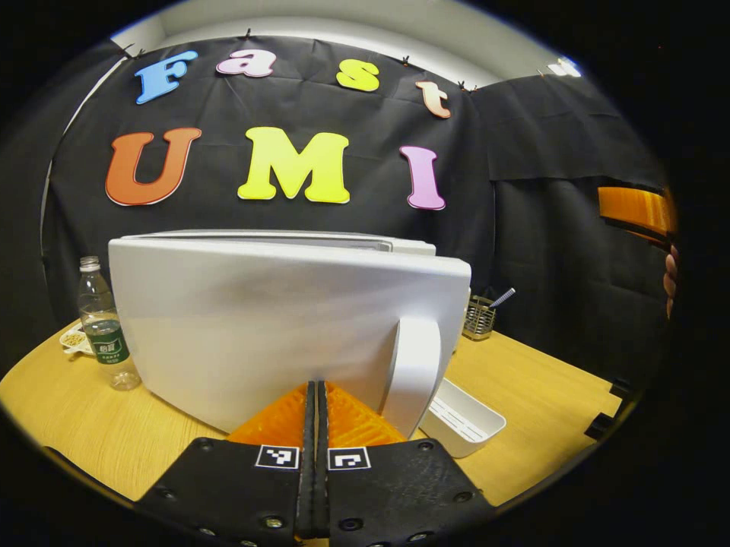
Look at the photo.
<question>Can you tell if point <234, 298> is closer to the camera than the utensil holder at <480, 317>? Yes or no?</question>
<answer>yes</answer>
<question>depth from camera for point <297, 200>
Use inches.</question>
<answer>That's 26 inches.</answer>
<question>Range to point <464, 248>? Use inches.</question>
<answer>That's 35 inches.</answer>
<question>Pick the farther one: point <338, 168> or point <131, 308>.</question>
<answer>Point <338, 168> lies farther out.</answer>
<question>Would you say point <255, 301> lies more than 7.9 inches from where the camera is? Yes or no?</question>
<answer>no</answer>
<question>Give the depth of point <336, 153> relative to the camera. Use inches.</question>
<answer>Roughly 28 inches from the viewpoint.</answer>
